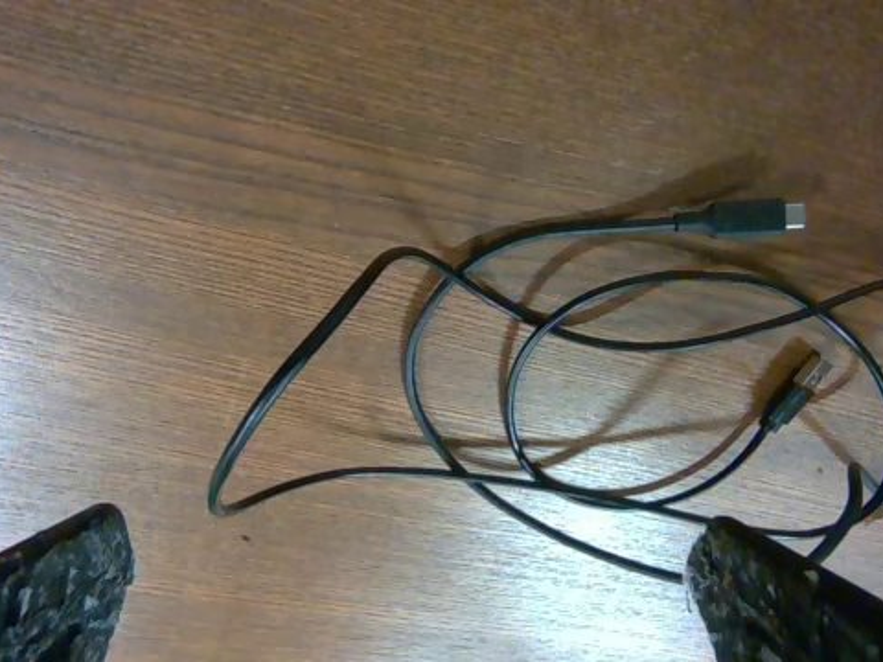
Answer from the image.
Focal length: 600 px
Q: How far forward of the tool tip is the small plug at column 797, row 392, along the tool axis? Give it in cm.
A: 13 cm
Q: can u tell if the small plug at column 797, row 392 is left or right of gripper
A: Right
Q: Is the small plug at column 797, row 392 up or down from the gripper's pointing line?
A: Down
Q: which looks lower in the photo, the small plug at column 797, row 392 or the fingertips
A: The fingertips
